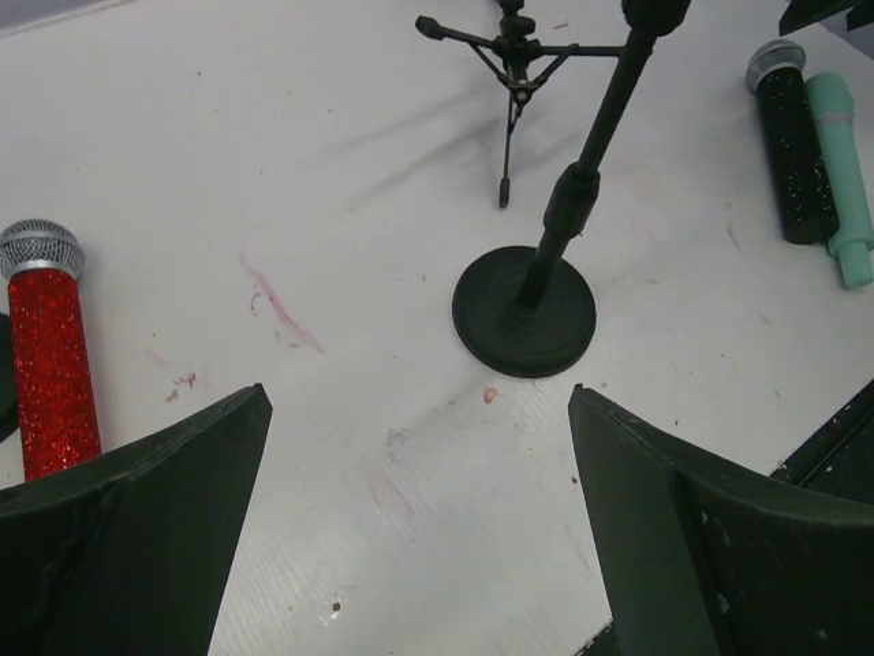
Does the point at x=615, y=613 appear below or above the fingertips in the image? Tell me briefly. In the image, the point at x=615, y=613 is below the fingertips.
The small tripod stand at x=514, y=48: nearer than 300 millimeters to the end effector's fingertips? No.
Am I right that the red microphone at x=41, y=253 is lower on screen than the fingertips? No.
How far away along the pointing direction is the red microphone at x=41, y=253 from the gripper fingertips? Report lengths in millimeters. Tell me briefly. 188 millimeters or so.
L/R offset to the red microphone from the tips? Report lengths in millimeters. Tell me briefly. From here, 261 millimeters left.
